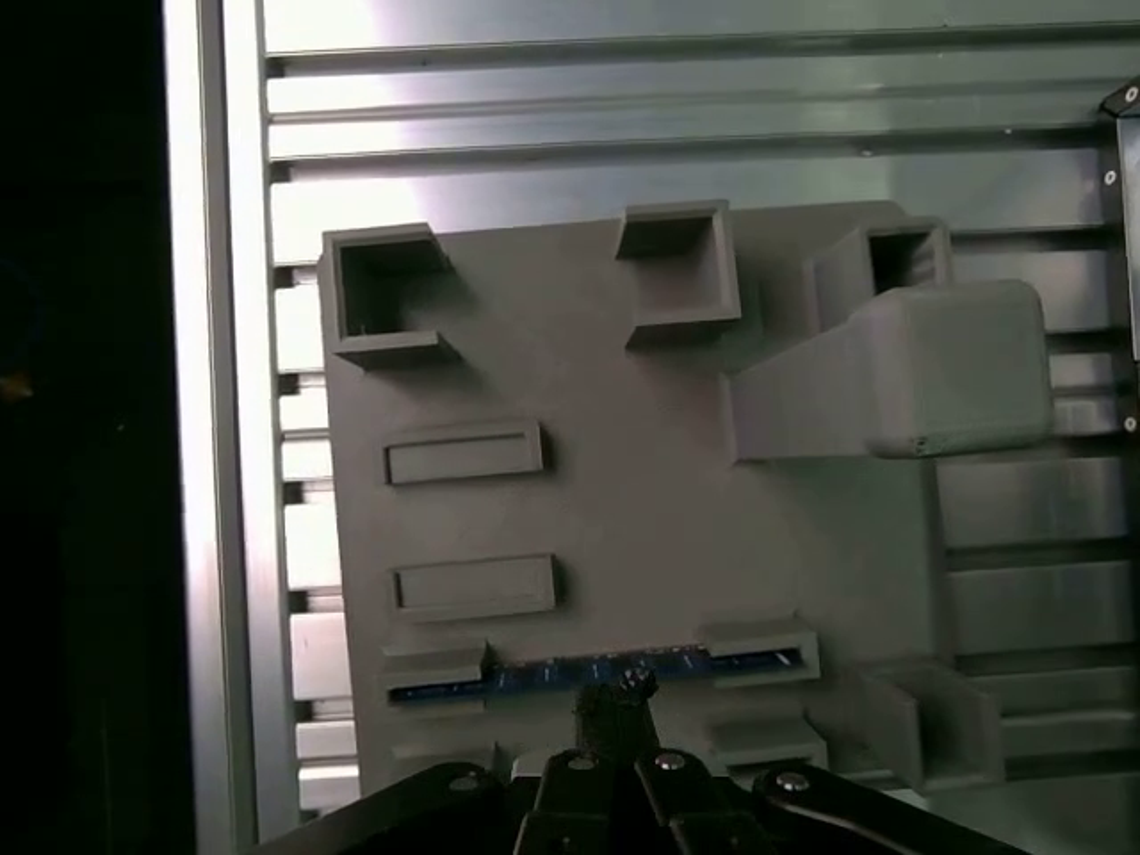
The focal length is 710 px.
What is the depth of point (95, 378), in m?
1.053
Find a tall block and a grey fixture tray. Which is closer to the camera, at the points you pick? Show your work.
Tall block: pixel (927, 374), depth ~ 11.6 cm
Grey fixture tray: pixel (624, 410), depth ~ 25.3 cm
Comparison: 11.6 < 25.3
Closer: tall block
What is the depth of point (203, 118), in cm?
26.0
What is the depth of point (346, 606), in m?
0.250
